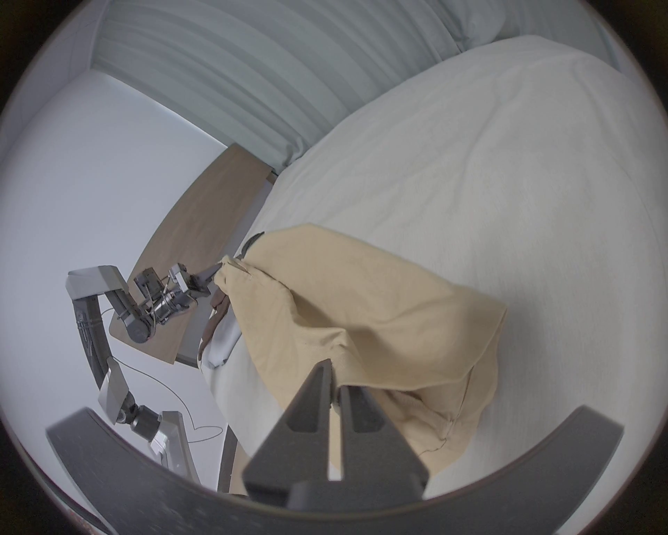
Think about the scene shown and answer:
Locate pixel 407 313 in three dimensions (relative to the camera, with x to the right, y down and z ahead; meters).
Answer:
(0.067, 0.041, 0.152)

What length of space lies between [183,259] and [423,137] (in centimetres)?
115.0

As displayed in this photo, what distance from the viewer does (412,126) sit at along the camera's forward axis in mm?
334

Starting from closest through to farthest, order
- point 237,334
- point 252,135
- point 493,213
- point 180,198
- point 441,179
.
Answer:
point 493,213, point 441,179, point 237,334, point 180,198, point 252,135

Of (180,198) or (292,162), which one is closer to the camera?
(180,198)

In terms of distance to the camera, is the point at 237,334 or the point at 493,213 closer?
the point at 493,213

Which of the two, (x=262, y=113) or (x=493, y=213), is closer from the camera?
(x=493, y=213)

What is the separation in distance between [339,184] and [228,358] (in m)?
0.56

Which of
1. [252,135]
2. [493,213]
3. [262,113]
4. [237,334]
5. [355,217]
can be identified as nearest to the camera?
[493,213]

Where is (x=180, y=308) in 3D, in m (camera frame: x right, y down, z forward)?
(-0.351, 0.092, 0.333)

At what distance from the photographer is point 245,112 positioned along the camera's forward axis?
0.92 metres

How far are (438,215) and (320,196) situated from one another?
35.7 centimetres

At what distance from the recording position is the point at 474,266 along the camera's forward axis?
0.460ft

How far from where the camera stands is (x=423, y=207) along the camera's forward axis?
8.35 inches

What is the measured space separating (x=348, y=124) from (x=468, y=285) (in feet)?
3.22

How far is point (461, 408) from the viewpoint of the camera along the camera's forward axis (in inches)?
3.65

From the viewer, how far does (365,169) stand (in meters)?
0.38

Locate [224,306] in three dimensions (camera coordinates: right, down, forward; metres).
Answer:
(-0.353, 0.125, 0.528)

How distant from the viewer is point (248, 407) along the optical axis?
28.0 centimetres

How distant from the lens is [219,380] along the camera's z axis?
0.43m

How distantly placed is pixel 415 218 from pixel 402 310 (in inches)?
4.82

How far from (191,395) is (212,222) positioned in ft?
3.36

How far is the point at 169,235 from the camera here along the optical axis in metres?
0.78
